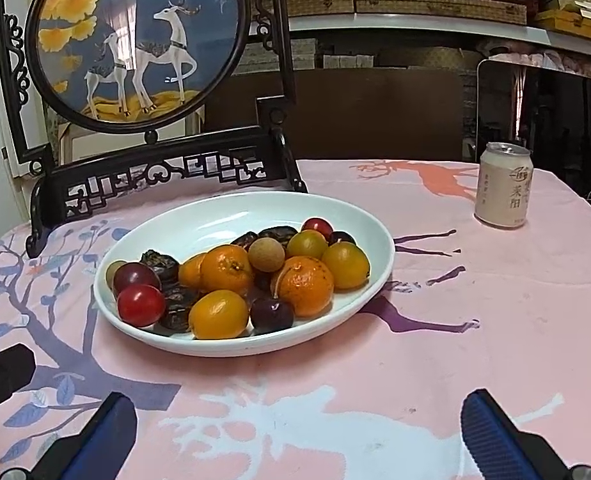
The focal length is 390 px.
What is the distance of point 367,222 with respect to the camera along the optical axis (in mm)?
368

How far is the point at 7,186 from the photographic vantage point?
1.18 m

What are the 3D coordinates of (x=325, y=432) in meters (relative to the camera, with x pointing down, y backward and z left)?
(0.106, -0.199, -0.016)

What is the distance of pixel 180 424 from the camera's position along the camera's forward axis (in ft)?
0.68

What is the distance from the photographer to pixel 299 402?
22.0 centimetres

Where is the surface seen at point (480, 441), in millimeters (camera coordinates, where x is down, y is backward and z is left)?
(56, -92, -53)

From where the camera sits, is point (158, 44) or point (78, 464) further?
point (158, 44)

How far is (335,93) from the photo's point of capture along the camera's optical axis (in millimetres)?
1156

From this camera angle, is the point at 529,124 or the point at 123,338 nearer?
the point at 123,338

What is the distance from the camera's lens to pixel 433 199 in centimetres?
49.3

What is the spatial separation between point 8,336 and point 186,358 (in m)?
0.20

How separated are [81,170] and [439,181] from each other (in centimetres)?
51.8

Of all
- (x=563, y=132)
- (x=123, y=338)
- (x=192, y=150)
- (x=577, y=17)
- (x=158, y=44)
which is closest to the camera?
(x=123, y=338)

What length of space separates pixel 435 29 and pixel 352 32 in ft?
0.89

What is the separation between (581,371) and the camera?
0.671ft

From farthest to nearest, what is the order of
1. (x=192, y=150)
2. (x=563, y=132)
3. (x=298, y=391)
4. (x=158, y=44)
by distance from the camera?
(x=563, y=132)
(x=192, y=150)
(x=158, y=44)
(x=298, y=391)

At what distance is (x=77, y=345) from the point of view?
0.28 metres

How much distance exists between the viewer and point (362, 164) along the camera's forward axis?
0.64 m

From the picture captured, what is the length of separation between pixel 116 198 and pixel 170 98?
0.18 m

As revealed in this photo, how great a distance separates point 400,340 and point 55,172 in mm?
503

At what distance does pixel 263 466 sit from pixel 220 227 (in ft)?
0.93

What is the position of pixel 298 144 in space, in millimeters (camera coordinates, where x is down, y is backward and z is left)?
(-307, -1241, -9)

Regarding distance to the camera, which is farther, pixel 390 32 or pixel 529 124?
pixel 390 32
